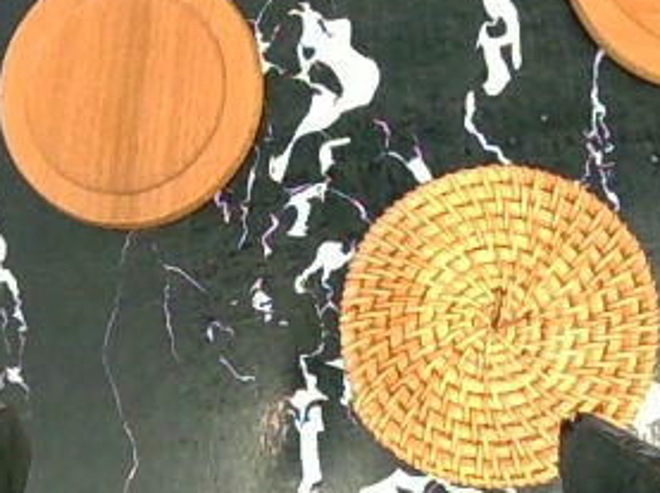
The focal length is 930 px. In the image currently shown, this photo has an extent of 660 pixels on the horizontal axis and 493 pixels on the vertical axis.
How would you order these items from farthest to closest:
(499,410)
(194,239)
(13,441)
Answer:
1. (194,239)
2. (499,410)
3. (13,441)

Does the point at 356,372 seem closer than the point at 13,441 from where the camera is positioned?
No

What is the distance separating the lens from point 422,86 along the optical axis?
30.4cm

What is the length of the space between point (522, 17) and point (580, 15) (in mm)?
18

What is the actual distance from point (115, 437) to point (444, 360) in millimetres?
110

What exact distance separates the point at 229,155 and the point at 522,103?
3.71 inches

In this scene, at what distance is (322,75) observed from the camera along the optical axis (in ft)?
1.010

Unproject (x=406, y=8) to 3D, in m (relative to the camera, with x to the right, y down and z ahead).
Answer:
(0.024, -0.077, 0.308)

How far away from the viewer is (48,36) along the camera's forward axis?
313 mm

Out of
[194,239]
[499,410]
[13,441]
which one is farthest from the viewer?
[194,239]

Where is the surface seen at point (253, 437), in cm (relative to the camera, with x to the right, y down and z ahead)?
(-2.5, 6.2, 29.6)

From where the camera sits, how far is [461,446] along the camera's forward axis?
0.929 feet

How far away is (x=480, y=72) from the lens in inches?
11.90

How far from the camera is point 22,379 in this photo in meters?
0.307

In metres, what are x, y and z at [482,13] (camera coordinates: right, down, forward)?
(0.048, -0.074, 0.305)

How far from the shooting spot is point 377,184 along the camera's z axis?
30.1 cm

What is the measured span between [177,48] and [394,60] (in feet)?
0.232

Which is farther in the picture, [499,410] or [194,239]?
[194,239]

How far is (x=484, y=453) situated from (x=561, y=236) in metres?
0.070

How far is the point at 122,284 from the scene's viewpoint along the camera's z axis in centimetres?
30.7

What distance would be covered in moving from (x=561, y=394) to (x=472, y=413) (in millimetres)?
27

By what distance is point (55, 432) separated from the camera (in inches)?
11.94
